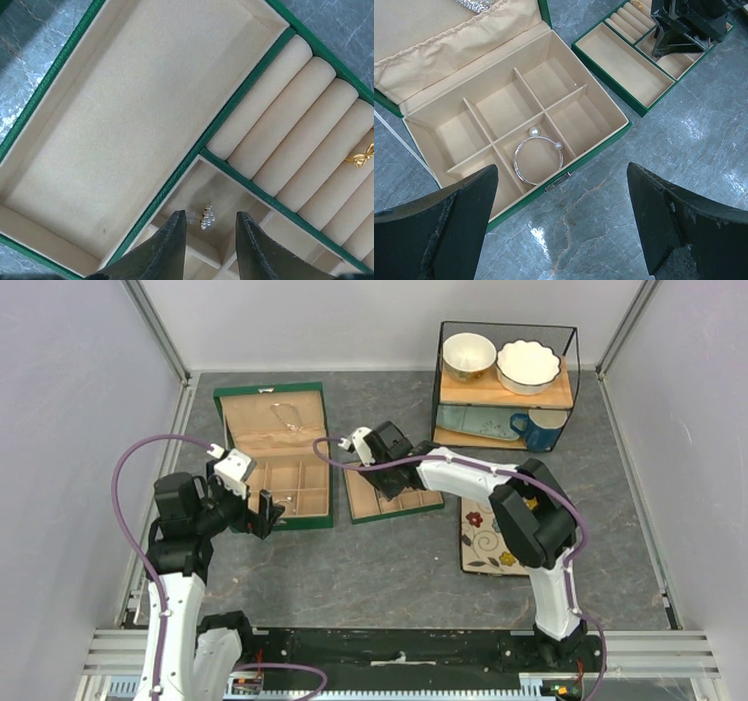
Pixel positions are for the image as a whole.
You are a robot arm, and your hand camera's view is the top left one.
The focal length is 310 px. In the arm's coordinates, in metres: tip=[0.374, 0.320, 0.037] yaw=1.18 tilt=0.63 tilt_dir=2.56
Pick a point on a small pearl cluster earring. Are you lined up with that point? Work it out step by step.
Small pearl cluster earring: at (207, 216)
Spot straight below the gripper: (207, 208)
Gap right in the picture ≈ 0.000 m
Gap up in the picture ≈ -0.004 m
Picture right, in the arm's axes = (cos(yaw), sin(yaw)) = (cos(1.18), sin(1.18)) = (0.381, 0.925)
Picture up, in the arm's axes = (-sin(yaw), cos(yaw)) = (-0.925, 0.381)
Move = gap right * picture right + gap up * picture up = 0.000 * (0.381, 0.925) + (-0.004) * (-0.925, 0.381) = (0.004, -0.002) m
Target = tip + move = (0.374, 0.320) + (0.004, -0.002) = (0.378, 0.318) m
Length of the move = sqrt(0.004^2 + (-0.002)^2) = 0.004 m
Lined up (within 0.02 m)? 0.004 < 0.02, so yes
